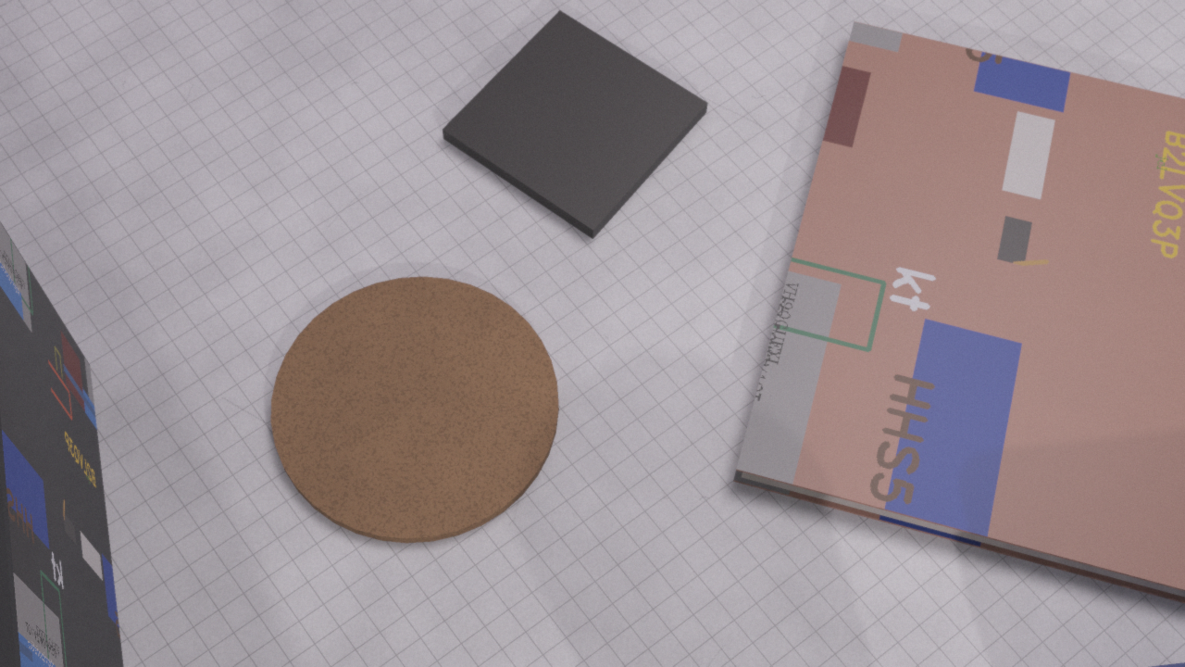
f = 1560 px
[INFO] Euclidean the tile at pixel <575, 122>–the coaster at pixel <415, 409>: 0.113 m
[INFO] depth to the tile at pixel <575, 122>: 0.509 m
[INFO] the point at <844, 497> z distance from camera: 0.446 m
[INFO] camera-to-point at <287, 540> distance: 0.448 m
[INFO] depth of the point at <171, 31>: 0.530 m
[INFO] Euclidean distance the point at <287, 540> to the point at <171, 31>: 0.190 m
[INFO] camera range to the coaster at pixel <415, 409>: 0.463 m
